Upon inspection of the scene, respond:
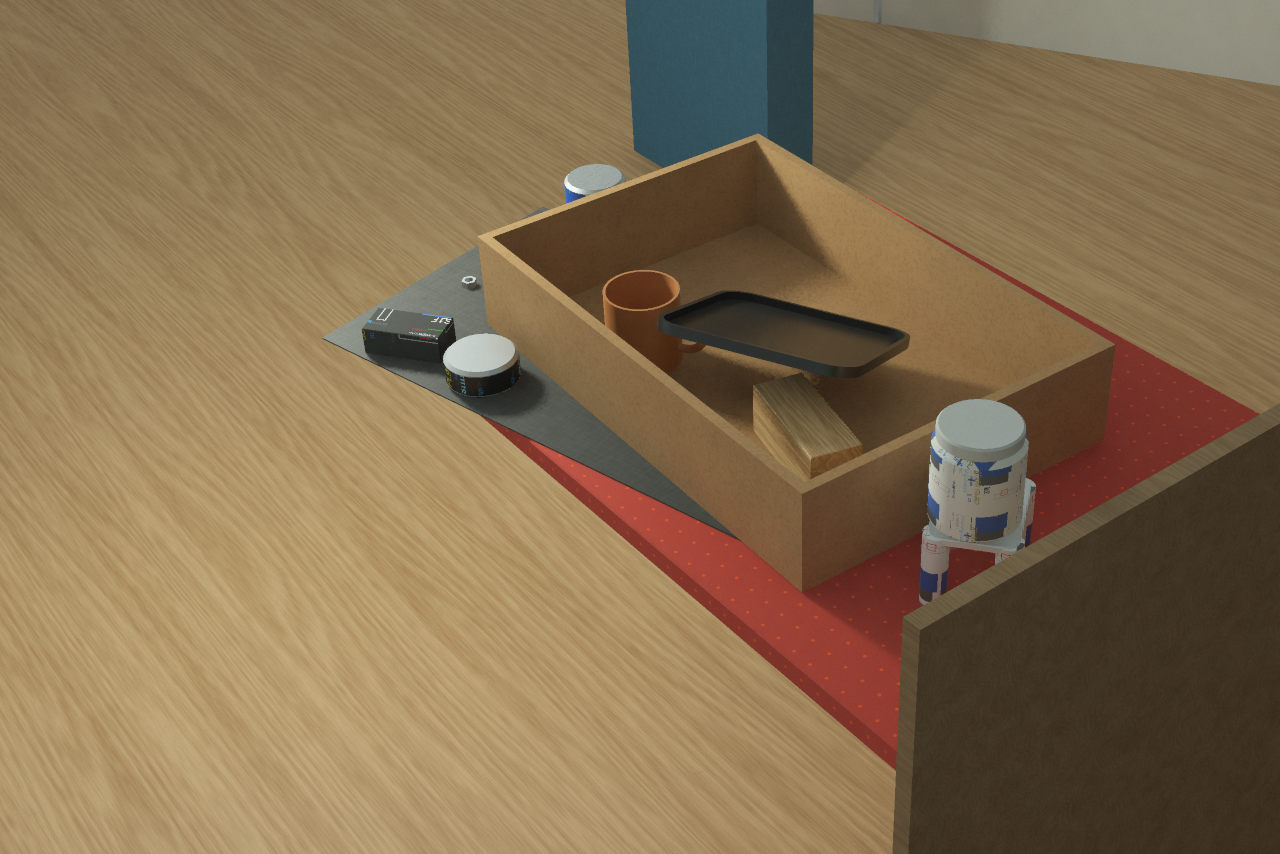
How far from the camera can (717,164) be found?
7.341 ft

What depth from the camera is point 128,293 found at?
3.935 m

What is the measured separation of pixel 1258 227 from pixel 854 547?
2.482 m

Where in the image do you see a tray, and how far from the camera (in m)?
(785, 333), 1.967 m

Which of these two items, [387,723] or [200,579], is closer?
[387,723]

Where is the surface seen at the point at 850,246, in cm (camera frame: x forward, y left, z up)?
(216.7, -24.8, 21.3)

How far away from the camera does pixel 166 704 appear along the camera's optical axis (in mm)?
2908

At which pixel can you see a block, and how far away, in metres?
(801, 427), 1.865 metres

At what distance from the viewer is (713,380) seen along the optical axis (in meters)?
2.046

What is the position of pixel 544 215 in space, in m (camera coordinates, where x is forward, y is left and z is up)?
(2.129, 0.111, 0.245)

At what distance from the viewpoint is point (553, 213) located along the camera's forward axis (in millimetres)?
2132

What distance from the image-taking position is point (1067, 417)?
6.131 feet

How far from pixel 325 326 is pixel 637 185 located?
1.734 meters

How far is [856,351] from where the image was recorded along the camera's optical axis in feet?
6.353

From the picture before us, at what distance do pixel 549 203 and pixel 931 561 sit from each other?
8.481 ft

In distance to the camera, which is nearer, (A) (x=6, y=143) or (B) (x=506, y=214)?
(B) (x=506, y=214)

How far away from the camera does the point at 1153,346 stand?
11.737 ft

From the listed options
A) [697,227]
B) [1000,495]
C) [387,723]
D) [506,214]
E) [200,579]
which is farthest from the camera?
[506,214]

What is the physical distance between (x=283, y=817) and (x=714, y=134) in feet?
6.324
